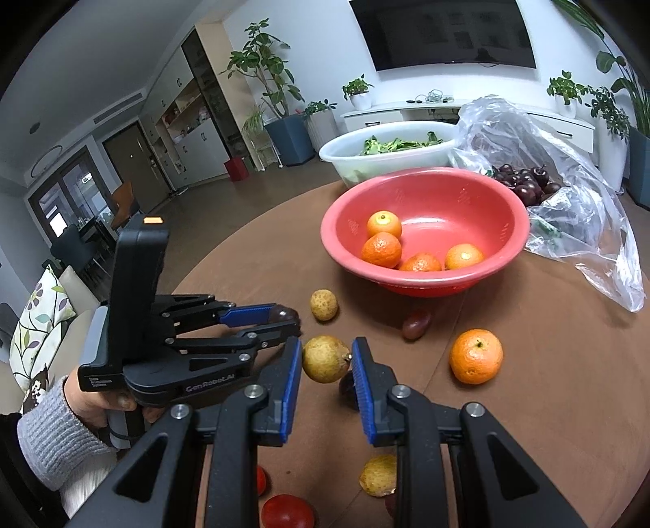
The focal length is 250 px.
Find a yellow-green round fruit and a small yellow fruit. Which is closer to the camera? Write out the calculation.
Yellow-green round fruit: at (322, 361), depth ≈ 12.3 cm
Small yellow fruit: at (378, 475), depth ≈ 10.1 cm
Comparison: 10.1 < 12.3
Closer to the camera: small yellow fruit
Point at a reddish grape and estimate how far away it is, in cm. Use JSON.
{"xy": [416, 323], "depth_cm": 17.6}
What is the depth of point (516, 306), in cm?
16.5
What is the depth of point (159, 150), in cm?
381.6
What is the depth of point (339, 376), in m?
0.127
